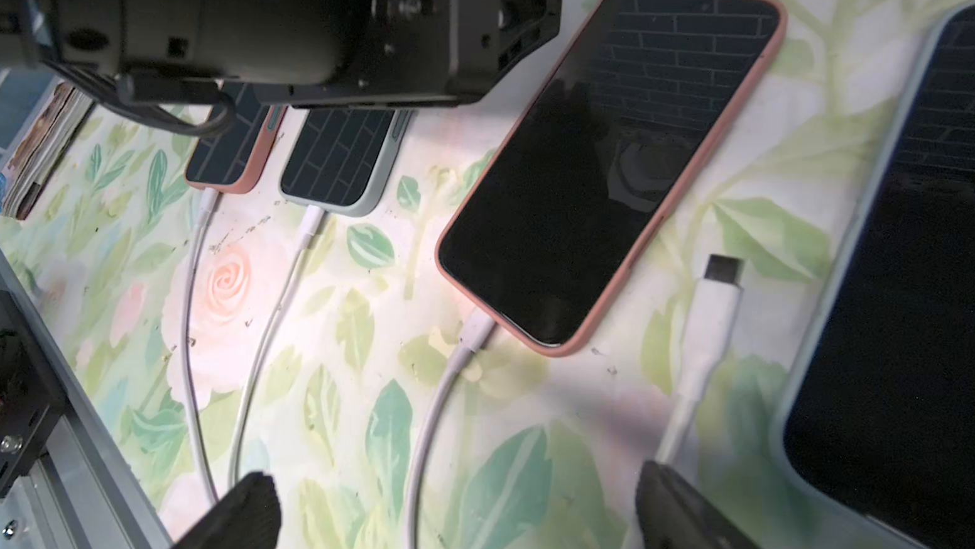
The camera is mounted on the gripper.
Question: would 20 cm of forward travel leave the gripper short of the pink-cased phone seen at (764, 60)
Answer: No.

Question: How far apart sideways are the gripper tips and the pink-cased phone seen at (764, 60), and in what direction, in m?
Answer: 0.116 m right or so.

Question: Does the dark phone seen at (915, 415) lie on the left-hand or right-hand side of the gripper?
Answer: That's right.

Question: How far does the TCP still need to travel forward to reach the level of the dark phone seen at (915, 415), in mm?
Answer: 17 mm from the fingertips.

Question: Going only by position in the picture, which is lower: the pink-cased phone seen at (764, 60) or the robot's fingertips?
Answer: In the picture, the robot's fingertips appear lower than the pink-cased phone seen at (764, 60).

